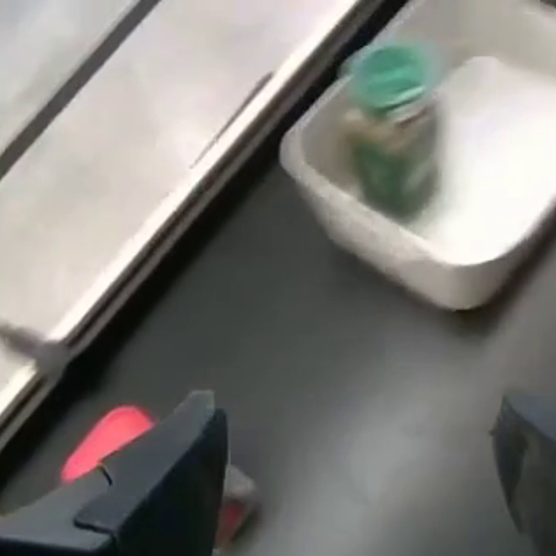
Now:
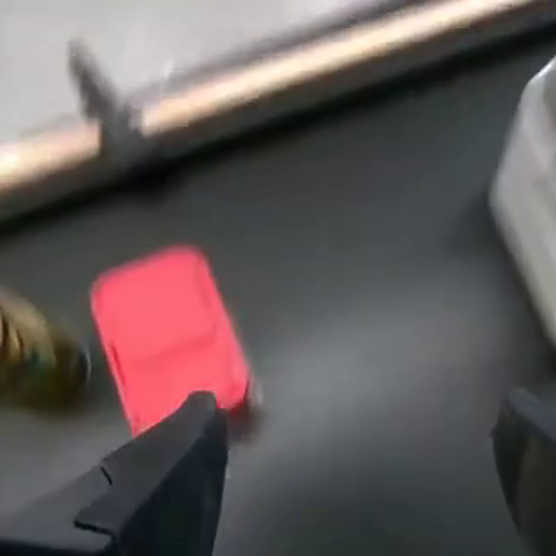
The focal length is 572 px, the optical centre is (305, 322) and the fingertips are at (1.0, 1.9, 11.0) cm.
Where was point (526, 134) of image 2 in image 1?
[308, 187]
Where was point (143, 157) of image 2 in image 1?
[70, 358]
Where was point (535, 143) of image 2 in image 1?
[316, 189]
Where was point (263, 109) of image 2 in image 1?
[138, 275]
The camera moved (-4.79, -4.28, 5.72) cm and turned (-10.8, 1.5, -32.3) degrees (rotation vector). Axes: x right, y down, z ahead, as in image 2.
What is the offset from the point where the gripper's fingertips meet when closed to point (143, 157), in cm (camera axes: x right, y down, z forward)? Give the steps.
In image 1: (70, 358)
Lens distortion: small
Corrected for the turn = (70, 358) rotated by (10.8, -1.5, 32.3) degrees = (94, 114)
Shift in x = 94 − 143 = -49 px
Pixels from centre = 94 − 305 = -211 px
Depth = (focal length × move right − pixels from centre × move ahead) ÷ shift = (572 × (-4.79) − (-211) × 5.72) ÷ (-49) = (-2739.88 − (-1206.92)) ÷ (-49) = -1532.96 ÷ (-49) = 31.3 cm
Right of the camera = (x − centre x) × depth ÷ focal length = (143 − 305) × 31.3 ÷ 572 = -8.9 cm
Down from the camera = (y − centre y) × depth ÷ focal length = (157 − 322) × 31.3 ÷ 572 = -9.0 cm
Offset = (right, down, depth) − fingertips = (-8.9, -9.0, 31.3) − (1.0, 1.9, 11.0) = (-9.9, -10.9, 20.3) cm
Would closing now pinch that exact spot? no
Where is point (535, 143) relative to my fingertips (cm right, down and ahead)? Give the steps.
In image 1: (316, 189)
Lens distortion: small
Corrected for the turn = (316, 189) rotated by (10.8, -1.5, 32.3) degrees = (406, 100)
Shift in x = 406 − 535 = -129 px
Pixels from centre = 406 − 305 = 101 px
Depth = (focal length × move right − pixels from centre × move ahead) ÷ shift = (572 × (-4.79) − 101 × 5.72) ÷ (-129) = (-2739.88 − 577.72) ÷ (-129) = -3317.6 ÷ (-129) = 25.7 cm
Right of the camera = (x − centre x) × depth ÷ focal length = (535 − 305) × 25.7 ÷ 572 = 10.3 cm
Down from the camera = (y − centre y) × depth ÷ focal length = (143 − 322) × 25.7 ÷ 572 = -8.0 cm
Offset = (right, down, depth) − fingertips = (10.3, -8.0, 25.7) − (1.0, 1.9, 11.0) = (9.3, -9.9, 14.7) cm
Would closing now pinch that exact spot? no
